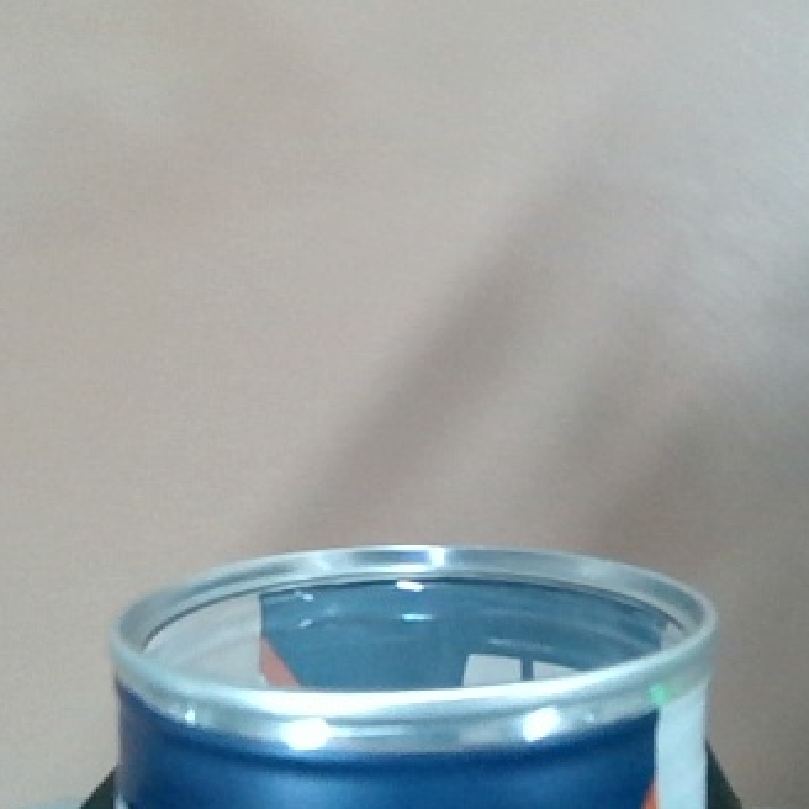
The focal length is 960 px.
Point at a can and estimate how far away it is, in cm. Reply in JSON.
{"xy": [415, 765], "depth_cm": 12.8}
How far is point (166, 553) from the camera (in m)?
0.36
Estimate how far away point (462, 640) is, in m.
0.19
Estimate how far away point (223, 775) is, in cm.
11.7
